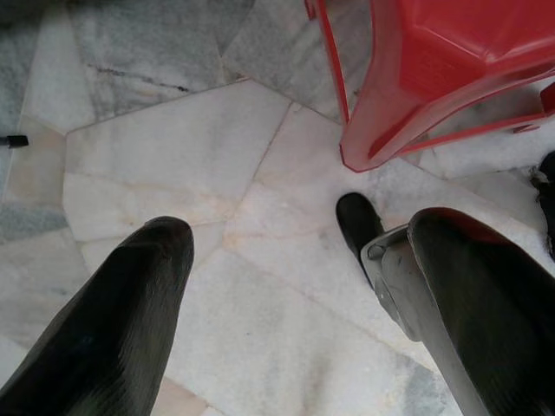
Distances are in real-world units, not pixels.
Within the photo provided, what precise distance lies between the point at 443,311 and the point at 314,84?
1.976 feet

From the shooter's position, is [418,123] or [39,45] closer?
[418,123]

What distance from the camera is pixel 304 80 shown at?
25.00 inches

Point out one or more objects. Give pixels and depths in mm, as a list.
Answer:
- stool (433,78): 207 mm

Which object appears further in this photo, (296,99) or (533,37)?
(296,99)

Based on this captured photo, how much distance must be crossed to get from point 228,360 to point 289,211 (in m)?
0.330

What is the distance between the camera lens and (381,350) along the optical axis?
65.8cm

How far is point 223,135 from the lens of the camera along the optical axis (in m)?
0.668

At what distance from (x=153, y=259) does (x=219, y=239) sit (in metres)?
0.623

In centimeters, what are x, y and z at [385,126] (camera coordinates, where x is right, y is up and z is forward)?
(9.7, 7.7, 32.0)

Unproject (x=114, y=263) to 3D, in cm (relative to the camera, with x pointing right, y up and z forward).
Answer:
(-3.3, -1.1, 7.1)

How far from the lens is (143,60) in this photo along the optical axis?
67.8 cm

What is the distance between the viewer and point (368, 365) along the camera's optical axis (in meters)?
0.665

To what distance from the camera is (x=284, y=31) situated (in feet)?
2.072

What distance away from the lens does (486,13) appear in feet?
0.606

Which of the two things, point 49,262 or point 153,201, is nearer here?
point 153,201

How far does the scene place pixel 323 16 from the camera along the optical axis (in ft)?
1.645

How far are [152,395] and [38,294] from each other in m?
0.878
